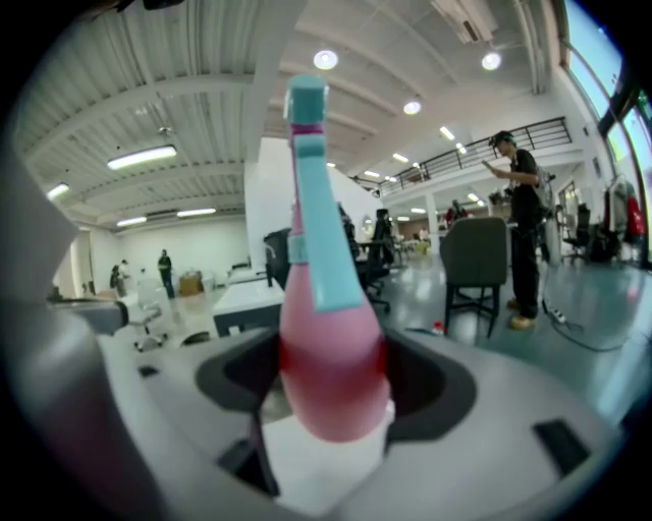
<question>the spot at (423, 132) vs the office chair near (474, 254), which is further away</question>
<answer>The spot at (423, 132)</answer>
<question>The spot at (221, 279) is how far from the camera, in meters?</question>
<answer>4.752 m</answer>
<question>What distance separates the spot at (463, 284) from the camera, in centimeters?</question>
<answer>75.2 cm</answer>
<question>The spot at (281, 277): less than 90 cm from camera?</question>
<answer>No</answer>
